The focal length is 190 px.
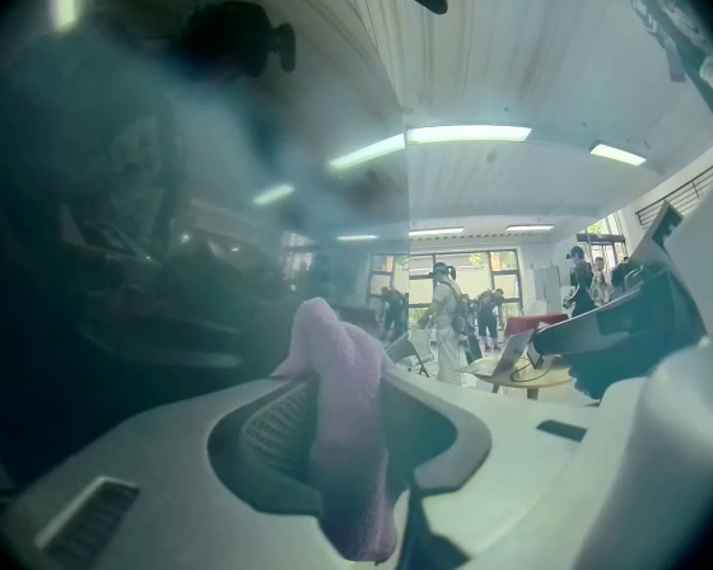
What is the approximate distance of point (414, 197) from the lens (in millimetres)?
3270

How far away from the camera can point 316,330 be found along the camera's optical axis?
10.9 cm

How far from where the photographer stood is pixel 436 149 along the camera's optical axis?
2.069 m

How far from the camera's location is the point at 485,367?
925 mm

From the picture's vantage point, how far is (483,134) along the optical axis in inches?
50.68

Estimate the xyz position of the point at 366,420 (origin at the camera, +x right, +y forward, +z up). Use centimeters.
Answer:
(0.6, 9.8, -7.8)

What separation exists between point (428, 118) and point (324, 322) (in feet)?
8.078

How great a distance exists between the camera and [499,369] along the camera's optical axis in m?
0.772

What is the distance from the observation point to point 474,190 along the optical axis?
2.905 m

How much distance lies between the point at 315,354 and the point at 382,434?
0.207ft

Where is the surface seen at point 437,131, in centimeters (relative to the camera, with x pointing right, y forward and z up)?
(71.4, 132.7, 131.3)

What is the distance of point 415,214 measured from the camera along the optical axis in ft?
12.380

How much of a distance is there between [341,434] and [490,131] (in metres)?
2.203

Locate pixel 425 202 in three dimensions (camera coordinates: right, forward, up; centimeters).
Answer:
(134.7, 343.4, 157.1)

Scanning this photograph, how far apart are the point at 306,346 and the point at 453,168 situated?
3238 millimetres

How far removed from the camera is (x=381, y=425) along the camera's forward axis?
99 millimetres

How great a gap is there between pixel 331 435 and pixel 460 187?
12.248 ft
